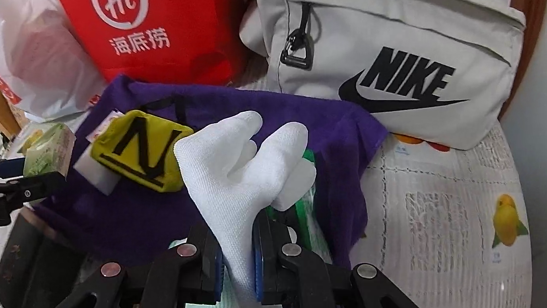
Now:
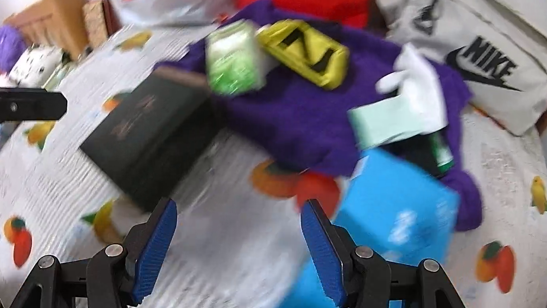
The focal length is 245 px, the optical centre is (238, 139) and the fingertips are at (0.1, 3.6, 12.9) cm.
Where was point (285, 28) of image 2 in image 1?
[120, 125]
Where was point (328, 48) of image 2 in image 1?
[173, 132]
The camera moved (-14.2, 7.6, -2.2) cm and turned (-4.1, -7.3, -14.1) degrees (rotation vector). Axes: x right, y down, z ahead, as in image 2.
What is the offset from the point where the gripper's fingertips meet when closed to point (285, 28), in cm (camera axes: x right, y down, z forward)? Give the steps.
Match in image 1: (120, 125)
Lens distortion: too large to triangulate
Estimated depth ≈ 26.4 cm
Right of the camera ≈ 5.5 cm
Down from the camera ≈ -13.1 cm
From the fingertips = (right, down, depth) - fingertips = (5.5, -13.1, 26.4) - (0.1, 3.6, 12.9) = (5.4, -16.7, 13.5) cm
Between the fingers? no
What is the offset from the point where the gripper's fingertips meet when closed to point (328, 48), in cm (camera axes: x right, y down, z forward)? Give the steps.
Match in image 1: (173, 132)
Lens distortion: too large to triangulate
Estimated depth ≈ 27.3 cm
Right of the camera ≈ 11.1 cm
Down from the camera ≈ -11.2 cm
From the fingertips = (right, down, depth) - fingertips = (11.1, -11.2, 27.3) - (0.1, 3.6, 12.9) = (11.0, -14.8, 14.4) cm
Between the fingers? no
